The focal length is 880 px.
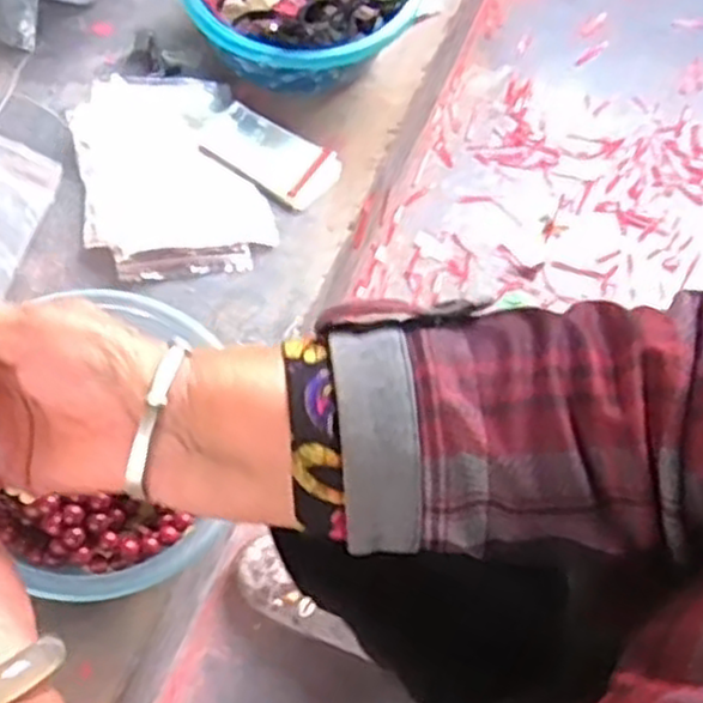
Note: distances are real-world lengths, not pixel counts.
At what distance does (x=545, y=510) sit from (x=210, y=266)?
503 millimetres

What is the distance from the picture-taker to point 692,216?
1143mm

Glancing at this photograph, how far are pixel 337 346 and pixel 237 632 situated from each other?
0.540m

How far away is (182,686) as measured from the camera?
768 mm

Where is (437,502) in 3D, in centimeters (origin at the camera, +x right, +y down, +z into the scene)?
(3.1, 5.8, 33.7)

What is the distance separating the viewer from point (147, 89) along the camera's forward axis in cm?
85.8

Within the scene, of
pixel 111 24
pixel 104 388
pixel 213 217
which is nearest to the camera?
pixel 104 388

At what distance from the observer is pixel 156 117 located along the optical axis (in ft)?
2.774

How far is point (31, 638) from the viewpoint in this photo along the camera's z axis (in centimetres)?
31.7

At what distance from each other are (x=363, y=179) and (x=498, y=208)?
0.287m

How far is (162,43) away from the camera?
90.8cm

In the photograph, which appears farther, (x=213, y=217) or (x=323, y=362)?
(x=213, y=217)

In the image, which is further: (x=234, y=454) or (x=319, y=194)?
(x=319, y=194)

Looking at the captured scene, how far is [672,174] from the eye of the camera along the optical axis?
3.825ft

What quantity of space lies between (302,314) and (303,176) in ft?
0.472

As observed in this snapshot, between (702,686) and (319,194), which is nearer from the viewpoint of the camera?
(702,686)

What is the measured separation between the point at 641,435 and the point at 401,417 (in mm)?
84

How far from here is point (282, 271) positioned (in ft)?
2.592

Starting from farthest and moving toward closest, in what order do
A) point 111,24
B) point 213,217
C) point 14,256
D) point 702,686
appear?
point 111,24
point 213,217
point 14,256
point 702,686

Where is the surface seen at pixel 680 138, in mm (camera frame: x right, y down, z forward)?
(392, -254, 1204)

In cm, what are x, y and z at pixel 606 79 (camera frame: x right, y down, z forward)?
(31.5, -34.2, 125.2)

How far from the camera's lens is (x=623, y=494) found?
0.341 meters

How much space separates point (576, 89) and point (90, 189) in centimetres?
70.9
